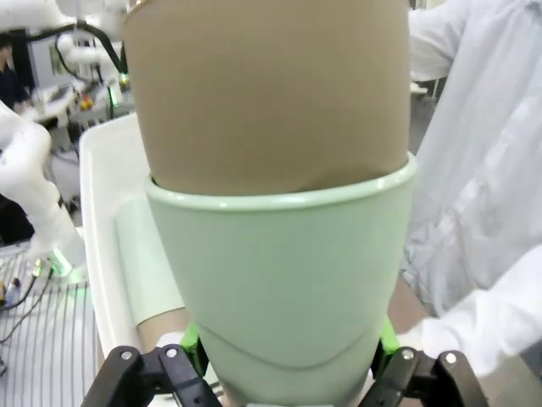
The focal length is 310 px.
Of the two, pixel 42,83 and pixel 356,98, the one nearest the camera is pixel 356,98.
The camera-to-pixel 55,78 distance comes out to 255 cm.
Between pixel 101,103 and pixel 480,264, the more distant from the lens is pixel 101,103.
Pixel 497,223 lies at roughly 50 cm from the camera.
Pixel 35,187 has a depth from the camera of 57 cm.
